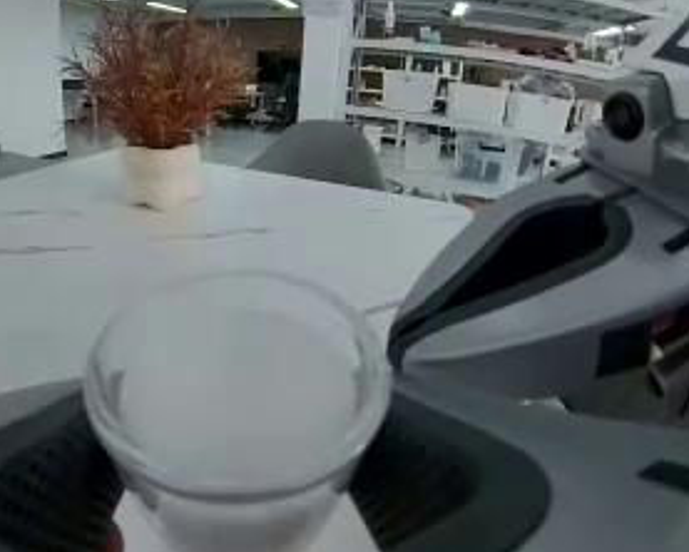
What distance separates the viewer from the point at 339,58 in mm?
2084

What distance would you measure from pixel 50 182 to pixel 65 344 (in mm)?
388

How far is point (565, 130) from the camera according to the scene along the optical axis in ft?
8.252

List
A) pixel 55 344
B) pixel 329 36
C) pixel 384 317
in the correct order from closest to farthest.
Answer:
pixel 55 344, pixel 384 317, pixel 329 36

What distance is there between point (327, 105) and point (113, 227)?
2123 millimetres

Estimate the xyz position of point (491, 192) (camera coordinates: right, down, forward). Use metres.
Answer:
(0.962, -0.501, 2.443)

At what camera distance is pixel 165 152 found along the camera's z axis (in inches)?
15.13

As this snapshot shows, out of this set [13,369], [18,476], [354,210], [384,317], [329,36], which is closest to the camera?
[18,476]

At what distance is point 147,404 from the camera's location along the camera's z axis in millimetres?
67

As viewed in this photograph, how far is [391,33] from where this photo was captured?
6.753ft

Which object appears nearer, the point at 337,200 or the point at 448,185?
the point at 337,200

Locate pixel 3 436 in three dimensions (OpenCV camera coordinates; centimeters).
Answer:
(-6.6, 3.8, 5.7)

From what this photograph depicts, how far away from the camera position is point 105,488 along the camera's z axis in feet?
0.240

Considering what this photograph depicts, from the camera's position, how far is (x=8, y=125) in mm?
3012

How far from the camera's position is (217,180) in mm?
564

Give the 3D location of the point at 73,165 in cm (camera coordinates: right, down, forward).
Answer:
(-47.3, -18.2, 52.5)

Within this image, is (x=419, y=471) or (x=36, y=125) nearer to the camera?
(x=419, y=471)

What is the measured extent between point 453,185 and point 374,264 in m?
2.252

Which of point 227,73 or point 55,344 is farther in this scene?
point 227,73

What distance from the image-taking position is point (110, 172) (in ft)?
1.703

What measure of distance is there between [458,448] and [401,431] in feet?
0.042

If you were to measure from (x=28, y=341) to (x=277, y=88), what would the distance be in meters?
5.150

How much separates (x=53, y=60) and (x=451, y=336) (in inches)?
217.69
